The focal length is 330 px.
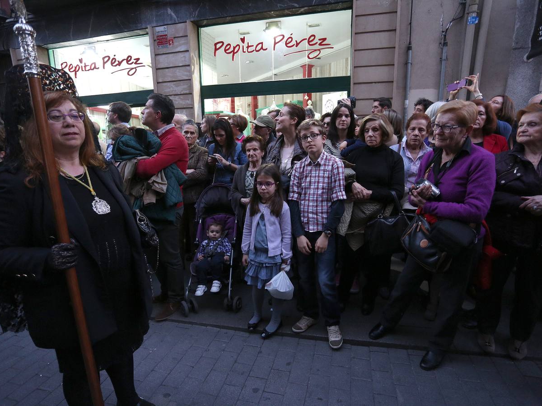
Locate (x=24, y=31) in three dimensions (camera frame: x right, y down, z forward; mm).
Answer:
(-1079, -751, 1440)

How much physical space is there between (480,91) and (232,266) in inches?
270

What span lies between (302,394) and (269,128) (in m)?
3.59

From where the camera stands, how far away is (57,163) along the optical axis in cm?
178

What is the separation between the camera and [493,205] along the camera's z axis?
2819 mm

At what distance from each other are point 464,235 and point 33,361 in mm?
3940

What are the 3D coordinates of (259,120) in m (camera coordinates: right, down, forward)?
(-0.17, -1.24, 4.93)

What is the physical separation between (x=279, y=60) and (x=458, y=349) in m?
7.78

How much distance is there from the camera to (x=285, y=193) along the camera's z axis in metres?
3.61

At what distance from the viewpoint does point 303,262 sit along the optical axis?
3313 millimetres

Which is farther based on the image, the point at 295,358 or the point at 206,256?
the point at 206,256

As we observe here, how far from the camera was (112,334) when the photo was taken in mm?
2003

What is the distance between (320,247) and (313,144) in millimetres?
981

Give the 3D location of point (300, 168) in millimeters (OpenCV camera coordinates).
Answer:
(292, -342, 3288)

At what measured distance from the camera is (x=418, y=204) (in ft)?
9.23

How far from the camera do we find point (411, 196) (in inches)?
113

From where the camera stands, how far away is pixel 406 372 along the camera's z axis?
2.79 m

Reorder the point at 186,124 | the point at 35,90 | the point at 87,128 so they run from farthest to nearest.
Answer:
1. the point at 186,124
2. the point at 87,128
3. the point at 35,90

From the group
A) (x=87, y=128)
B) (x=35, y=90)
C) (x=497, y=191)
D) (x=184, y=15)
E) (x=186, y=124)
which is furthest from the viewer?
(x=184, y=15)

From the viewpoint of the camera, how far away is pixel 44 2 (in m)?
9.21

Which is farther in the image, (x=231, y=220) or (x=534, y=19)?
(x=534, y=19)

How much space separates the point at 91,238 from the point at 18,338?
271cm

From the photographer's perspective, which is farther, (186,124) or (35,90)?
(186,124)
